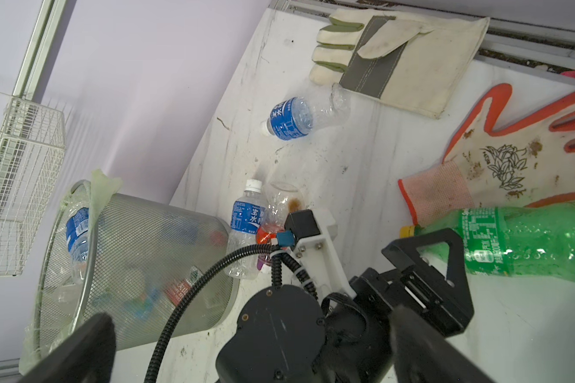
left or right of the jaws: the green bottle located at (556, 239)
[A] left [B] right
B
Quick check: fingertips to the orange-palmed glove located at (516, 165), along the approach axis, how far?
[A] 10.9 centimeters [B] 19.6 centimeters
B
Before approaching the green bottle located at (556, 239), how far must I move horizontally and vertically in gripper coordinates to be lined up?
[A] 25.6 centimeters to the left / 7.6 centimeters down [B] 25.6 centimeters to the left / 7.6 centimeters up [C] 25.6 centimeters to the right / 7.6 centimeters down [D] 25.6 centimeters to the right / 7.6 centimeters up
C
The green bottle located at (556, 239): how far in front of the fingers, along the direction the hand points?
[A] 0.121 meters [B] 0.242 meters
A
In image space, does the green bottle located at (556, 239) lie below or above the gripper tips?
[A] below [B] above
B
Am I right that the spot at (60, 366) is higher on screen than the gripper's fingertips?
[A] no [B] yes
A
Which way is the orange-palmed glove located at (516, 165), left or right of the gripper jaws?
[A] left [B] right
B
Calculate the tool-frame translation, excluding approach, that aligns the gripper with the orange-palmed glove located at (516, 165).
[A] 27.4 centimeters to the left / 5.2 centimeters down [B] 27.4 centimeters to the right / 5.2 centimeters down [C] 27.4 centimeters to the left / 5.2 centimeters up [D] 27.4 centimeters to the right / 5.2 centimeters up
B
